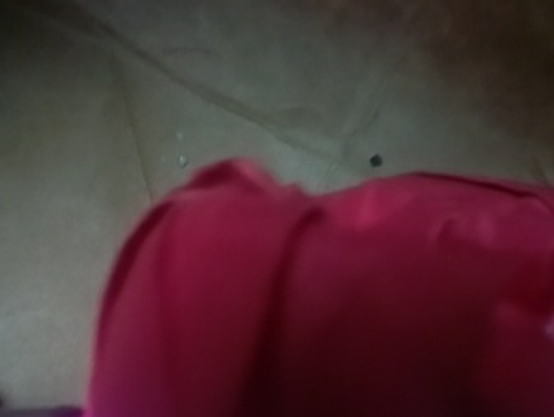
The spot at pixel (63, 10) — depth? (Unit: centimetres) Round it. ~9 cm.
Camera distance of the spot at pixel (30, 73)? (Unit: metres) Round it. ~0.08 m.
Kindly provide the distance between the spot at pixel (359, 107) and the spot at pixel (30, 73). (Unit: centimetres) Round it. ~5 cm.
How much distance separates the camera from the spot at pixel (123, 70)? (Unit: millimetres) ~87 mm.
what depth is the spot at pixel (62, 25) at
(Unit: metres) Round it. ~0.09 m.
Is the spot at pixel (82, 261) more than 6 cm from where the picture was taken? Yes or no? Yes.
